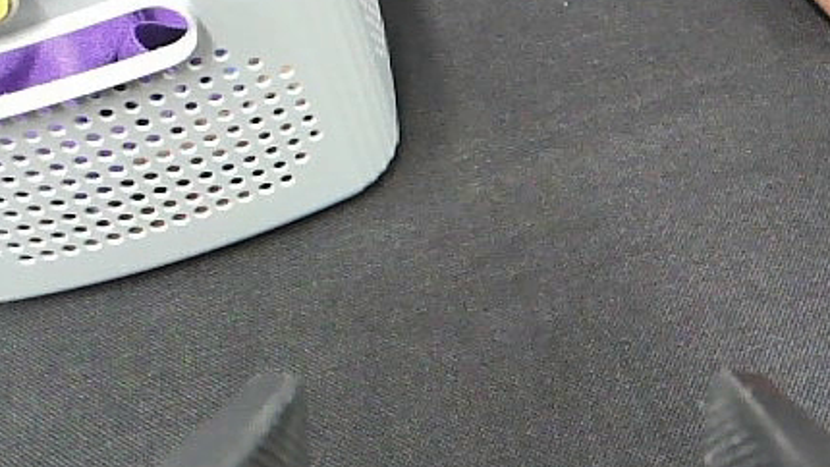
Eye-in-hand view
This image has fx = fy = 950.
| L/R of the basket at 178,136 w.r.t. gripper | Left. |
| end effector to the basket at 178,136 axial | 11.1 inches. |
